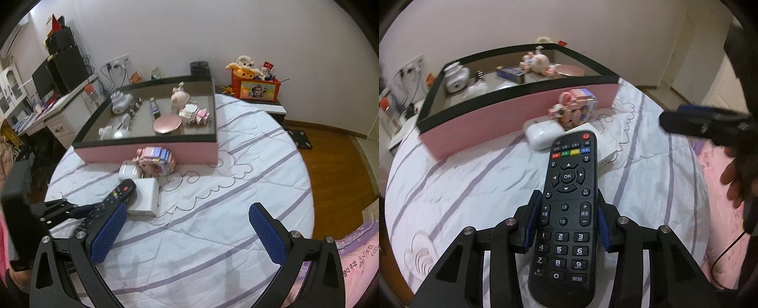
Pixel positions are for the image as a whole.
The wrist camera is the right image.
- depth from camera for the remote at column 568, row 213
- Approx. 9.2 centimetres.
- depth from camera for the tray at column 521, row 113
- Approx. 15.8 centimetres.
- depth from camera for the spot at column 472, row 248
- Approx. 5.1 centimetres.
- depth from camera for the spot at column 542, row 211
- Approx. 9.8 centimetres.
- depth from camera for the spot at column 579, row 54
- Approx. 24.6 centimetres.
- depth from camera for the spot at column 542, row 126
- Approx. 15.8 centimetres.
